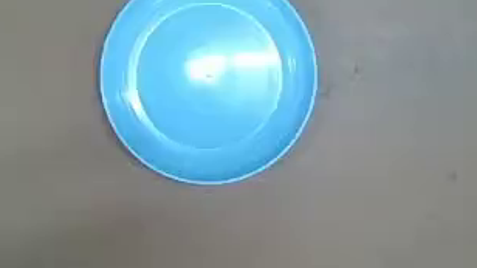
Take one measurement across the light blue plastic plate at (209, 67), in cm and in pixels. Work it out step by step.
True size ≈ 19.7 cm
Edges: (101, 75), (316, 75)
Size in pixels = 316 - 101 = 215 px
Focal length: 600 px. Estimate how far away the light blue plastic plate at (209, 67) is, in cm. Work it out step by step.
Distance = focal length × true size / size in pixels = 600 × 19.7 / 215 = 55.0 cm
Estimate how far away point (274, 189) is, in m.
0.575
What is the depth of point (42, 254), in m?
0.582
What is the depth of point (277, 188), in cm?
57.5
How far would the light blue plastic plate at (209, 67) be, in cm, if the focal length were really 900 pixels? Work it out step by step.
Distance = focal length × true size / size in pixels = 900 × 19.7 / 215 = 82.5 cm
